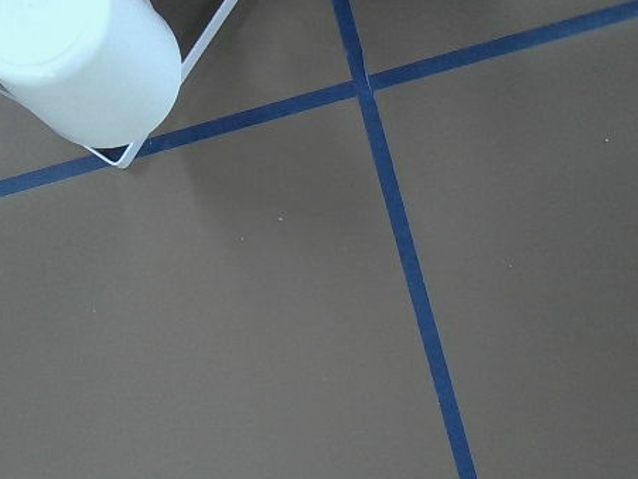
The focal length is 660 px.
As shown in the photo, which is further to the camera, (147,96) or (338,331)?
(338,331)

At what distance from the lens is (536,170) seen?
395mm

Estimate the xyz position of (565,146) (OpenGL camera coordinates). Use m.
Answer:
(0.142, 0.054, -0.395)

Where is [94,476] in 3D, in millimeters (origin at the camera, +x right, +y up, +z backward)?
(-138, -146, -391)

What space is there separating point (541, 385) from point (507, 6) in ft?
0.73

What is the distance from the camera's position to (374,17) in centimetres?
40.1

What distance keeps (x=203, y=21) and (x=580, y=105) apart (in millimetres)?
229

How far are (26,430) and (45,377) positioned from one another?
35 mm

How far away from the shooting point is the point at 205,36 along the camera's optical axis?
1.300 feet

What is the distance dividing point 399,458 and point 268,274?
0.440 feet

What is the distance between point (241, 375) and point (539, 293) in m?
0.18

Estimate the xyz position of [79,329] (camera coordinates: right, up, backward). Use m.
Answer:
(-0.147, -0.056, -0.396)

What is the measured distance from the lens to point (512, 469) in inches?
15.19

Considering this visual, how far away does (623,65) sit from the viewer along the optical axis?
0.40 m

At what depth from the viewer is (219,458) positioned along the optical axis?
39.0 centimetres

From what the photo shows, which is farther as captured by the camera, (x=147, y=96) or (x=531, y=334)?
(x=531, y=334)

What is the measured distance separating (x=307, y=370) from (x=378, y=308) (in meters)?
0.06

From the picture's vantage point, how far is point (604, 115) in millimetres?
395

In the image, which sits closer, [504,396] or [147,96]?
[147,96]

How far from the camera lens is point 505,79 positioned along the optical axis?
1.305ft

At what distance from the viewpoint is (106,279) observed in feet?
1.30
